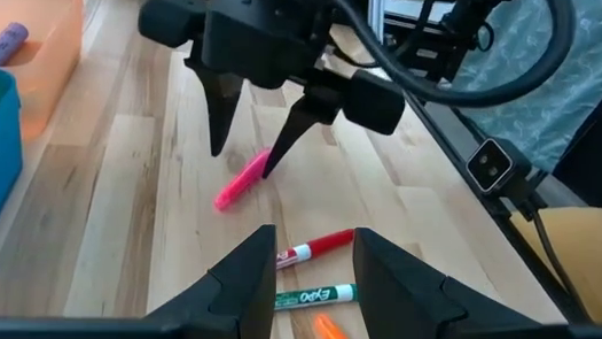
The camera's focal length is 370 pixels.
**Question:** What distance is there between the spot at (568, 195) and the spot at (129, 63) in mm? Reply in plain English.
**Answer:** They're about 2396 millimeters apart.

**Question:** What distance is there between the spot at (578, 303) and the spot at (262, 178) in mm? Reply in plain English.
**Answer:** They're about 288 millimeters apart.

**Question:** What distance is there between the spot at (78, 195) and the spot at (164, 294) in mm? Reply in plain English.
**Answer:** They're about 105 millimeters apart.

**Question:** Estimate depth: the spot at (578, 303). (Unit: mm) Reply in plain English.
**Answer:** Estimated at 314 millimeters.

